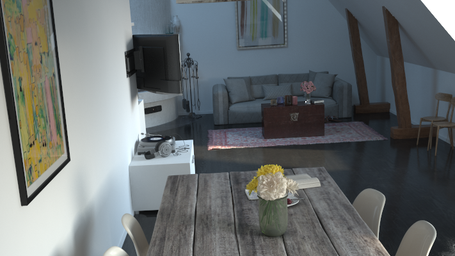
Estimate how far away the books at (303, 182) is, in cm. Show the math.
Endpoints: (286, 176), (320, 186)
Actual span: about 23.3 cm
Span in the image = sqrt((320 - 286)^2 + (186 - 176)^2) = 35 px
Focal length: about 570 px
Depth = focal length * actual span / span in the image = 570 * 23.3 / 35 = 379.5 cm
